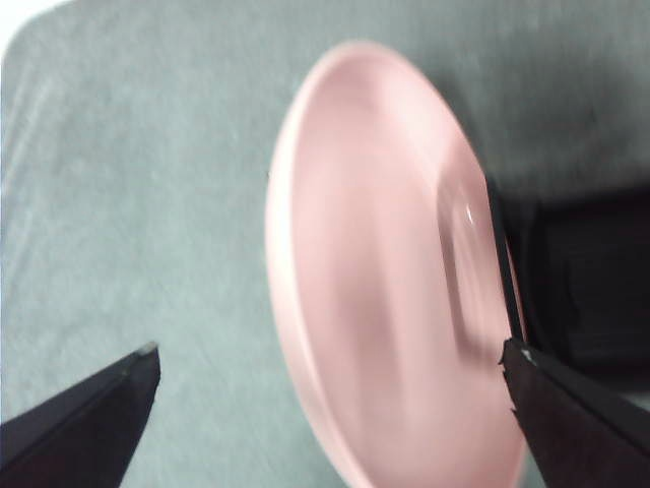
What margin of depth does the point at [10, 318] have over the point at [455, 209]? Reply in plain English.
From the camera, the point at [10, 318] is more distant than the point at [455, 209] by 21.0 cm.
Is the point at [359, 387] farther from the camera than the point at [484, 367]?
No.
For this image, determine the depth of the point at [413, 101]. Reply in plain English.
The range from the camera to the point at [413, 101] is 23.3 cm.
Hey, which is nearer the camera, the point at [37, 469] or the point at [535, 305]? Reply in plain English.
Of the point at [37, 469] and the point at [535, 305], the camera is closer to the point at [37, 469].
